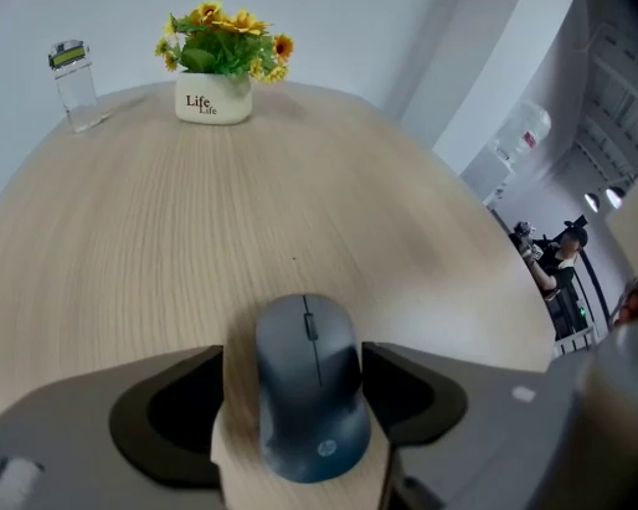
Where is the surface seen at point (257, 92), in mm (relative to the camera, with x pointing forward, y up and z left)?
(355, 395, 135)

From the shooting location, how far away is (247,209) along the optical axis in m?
0.154

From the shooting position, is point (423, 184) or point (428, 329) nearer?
point (428, 329)

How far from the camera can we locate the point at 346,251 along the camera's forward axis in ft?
0.536

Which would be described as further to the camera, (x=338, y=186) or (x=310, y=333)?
(x=338, y=186)

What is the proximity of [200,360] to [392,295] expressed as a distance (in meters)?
0.144

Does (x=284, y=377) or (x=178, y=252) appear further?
(x=178, y=252)

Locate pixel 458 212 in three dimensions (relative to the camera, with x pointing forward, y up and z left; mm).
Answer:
(297, 74, -248)

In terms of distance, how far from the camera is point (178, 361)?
0.065m

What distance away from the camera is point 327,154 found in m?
0.251

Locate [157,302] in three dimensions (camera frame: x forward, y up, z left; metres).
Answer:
(0.091, -0.030, 0.101)

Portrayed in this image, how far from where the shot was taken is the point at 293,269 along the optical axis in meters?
0.137

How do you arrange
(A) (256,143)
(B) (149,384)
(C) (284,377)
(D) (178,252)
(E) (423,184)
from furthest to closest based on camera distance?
1. (E) (423,184)
2. (A) (256,143)
3. (D) (178,252)
4. (C) (284,377)
5. (B) (149,384)

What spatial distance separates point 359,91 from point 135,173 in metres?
0.839

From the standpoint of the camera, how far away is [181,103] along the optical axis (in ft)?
0.607

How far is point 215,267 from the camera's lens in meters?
0.117

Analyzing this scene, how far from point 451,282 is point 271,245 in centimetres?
19.4

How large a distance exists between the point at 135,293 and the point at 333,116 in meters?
0.465

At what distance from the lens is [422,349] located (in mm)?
136

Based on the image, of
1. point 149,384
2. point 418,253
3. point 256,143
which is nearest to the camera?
point 149,384

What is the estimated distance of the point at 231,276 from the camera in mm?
118

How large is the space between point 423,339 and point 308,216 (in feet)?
0.479

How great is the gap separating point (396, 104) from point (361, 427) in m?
1.099
